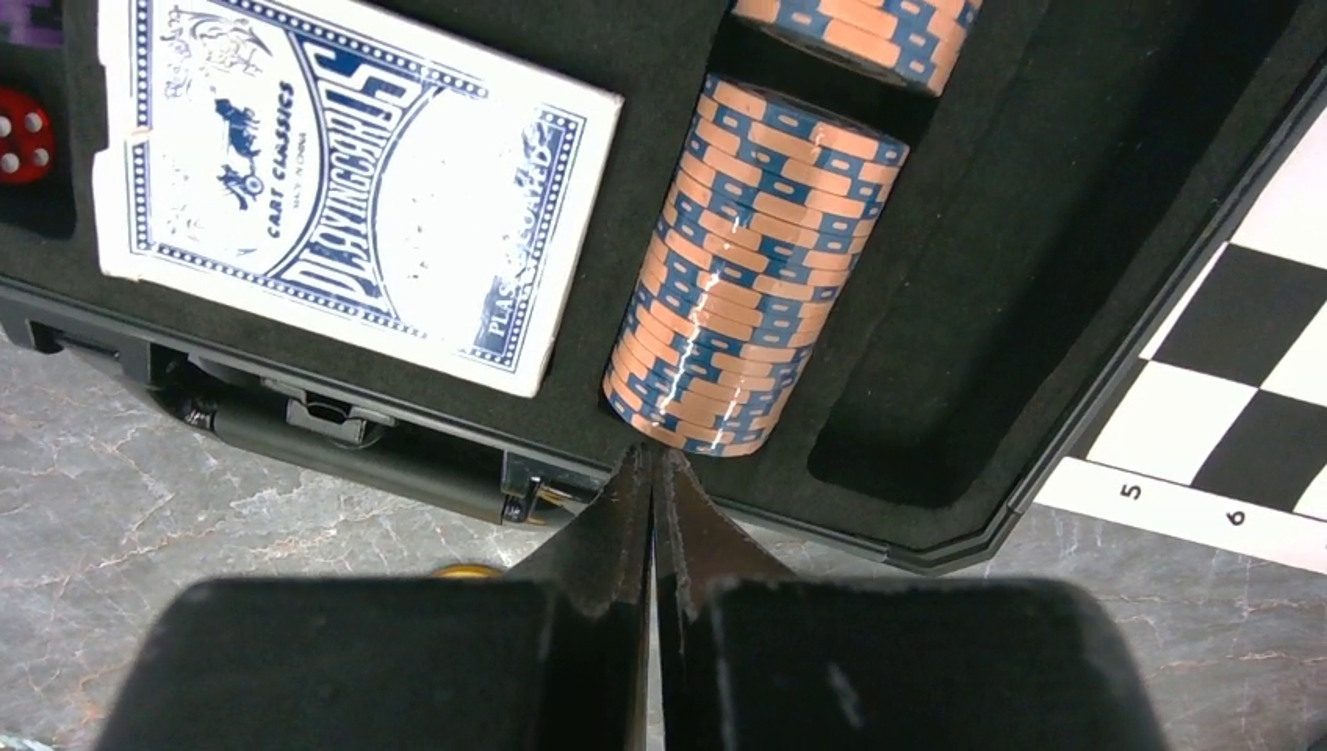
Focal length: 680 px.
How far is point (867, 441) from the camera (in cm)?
18.2
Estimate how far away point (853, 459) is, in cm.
17.6
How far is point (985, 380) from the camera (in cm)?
16.8
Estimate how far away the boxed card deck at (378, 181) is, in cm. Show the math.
Real span ≈ 9.0 cm
Opposite edges: (110, 102), (581, 241)
Apparent span = √((581 - 110)² + (241 - 102)²) = 491 px
Distance = focal length · real span / apparent span = 680 · 9.0 / 491 = 12.5 cm
